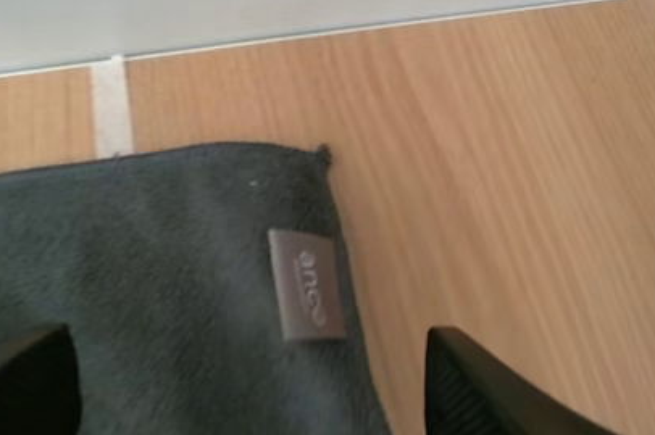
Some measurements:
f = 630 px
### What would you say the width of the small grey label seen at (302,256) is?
1.8 cm

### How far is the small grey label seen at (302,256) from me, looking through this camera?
18.9 cm

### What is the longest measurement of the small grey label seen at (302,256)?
3.2 cm

